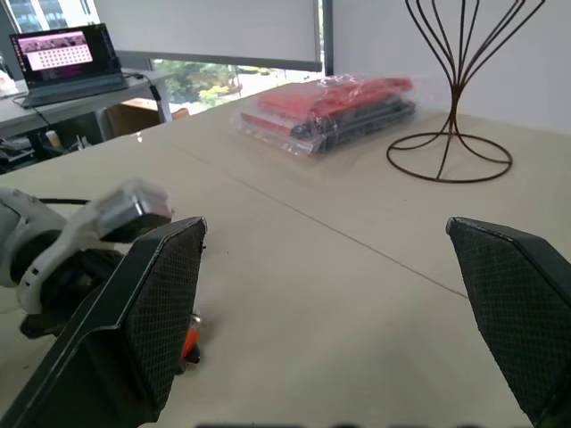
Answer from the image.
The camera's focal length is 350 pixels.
Question: Does point (x=289, y=182) appear closer to the camera than point (x=420, y=209) in this picture? Write 1 for yes and 0 for no.
Answer: 0

Question: Along the viewing direction, how far away is point (x=111, y=283), in inches?
Answer: 2.6

Question: From the camera's point of view, which is nearer: point (x=294, y=195) or point (x=182, y=318)?
Answer: point (x=182, y=318)

Question: Tell me: point (x=297, y=206) or point (x=550, y=341), which is nearer the camera?
Answer: point (x=550, y=341)

Question: how far point (x=111, y=283) from point (x=550, y=341)
Answer in inches.
Answer: 3.2

Question: what's the real distance point (x=289, y=182) to point (x=294, y=195)
Answer in inches.
Answer: 1.5

